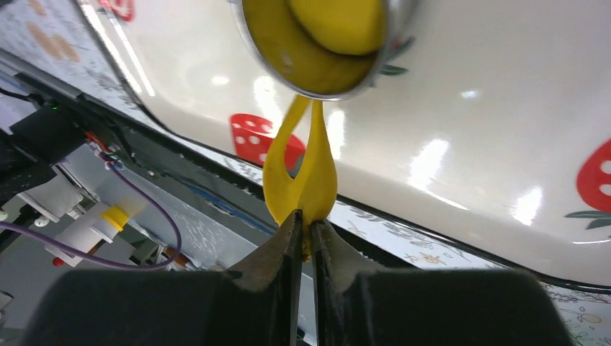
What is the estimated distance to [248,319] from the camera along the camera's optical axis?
1.96 inches

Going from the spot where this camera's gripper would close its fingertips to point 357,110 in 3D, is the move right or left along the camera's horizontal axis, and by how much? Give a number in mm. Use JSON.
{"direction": "right", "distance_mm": 27}

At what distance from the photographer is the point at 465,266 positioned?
21.9 centimetres

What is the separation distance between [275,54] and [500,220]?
0.15 meters

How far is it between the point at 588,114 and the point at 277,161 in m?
0.13

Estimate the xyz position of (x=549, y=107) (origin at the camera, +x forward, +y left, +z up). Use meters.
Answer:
(0.118, -0.093, 0.026)

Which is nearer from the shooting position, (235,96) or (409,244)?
(235,96)

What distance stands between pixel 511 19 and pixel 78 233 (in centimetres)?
92.8

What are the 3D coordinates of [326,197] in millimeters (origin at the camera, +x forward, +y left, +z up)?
(138, -8, -9)

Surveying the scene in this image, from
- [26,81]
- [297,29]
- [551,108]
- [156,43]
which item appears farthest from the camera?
[26,81]

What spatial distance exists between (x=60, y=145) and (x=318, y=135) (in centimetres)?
40.8

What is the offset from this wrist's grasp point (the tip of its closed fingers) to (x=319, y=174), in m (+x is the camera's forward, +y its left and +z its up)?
(-0.011, -0.006, 0.019)

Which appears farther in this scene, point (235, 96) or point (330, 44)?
point (235, 96)

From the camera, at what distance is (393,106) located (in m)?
0.15

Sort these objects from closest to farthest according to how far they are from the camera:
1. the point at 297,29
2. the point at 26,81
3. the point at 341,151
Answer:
1. the point at 297,29
2. the point at 341,151
3. the point at 26,81

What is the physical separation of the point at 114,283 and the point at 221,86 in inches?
7.84

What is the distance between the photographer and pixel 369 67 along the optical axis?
0.12 metres

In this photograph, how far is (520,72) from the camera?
11.5cm

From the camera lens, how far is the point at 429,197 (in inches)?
7.43

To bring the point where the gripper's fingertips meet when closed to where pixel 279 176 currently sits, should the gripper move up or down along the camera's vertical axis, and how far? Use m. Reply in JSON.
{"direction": "up", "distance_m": 0.019}

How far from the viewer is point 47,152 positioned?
1.252 ft

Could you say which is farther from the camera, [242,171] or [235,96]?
[242,171]

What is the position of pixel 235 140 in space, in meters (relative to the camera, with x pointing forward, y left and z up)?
(0.254, 0.059, 0.030)

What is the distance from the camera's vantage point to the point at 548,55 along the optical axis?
107 mm

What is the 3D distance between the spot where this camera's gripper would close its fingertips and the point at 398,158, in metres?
0.07

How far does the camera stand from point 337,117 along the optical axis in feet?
0.59

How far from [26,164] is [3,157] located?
0.070 ft
